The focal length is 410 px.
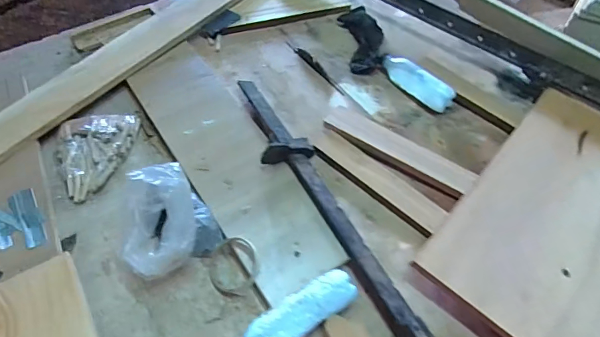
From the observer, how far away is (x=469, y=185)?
71.9 centimetres

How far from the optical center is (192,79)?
897 mm

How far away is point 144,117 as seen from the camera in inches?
32.93

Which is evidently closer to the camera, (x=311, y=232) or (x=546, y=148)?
(x=311, y=232)

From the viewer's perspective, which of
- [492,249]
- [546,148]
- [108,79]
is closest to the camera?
[492,249]

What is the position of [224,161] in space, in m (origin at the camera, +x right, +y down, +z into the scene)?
(-0.140, -0.013, 0.756)

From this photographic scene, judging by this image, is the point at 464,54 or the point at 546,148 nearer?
the point at 546,148

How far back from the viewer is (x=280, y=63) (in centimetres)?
94.7

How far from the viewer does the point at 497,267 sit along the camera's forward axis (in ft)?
1.97

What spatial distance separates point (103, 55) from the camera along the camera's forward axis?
3.012 ft

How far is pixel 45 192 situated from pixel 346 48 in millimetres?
700

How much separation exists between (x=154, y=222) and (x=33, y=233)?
191mm

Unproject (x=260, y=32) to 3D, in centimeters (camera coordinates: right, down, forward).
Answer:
(-10.0, -34.3, 103.2)

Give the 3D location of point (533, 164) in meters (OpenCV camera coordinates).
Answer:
(0.413, -0.008, 0.722)

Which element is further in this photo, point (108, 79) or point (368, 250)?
point (108, 79)

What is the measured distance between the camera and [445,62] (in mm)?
955

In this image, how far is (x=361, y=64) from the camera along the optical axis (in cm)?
93.5

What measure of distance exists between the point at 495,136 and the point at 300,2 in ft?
1.97

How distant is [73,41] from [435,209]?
89.5 centimetres

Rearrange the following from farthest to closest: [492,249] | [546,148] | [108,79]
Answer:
[108,79], [546,148], [492,249]

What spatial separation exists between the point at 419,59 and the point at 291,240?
0.54m

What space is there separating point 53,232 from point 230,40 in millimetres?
580

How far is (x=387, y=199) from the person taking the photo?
0.74m
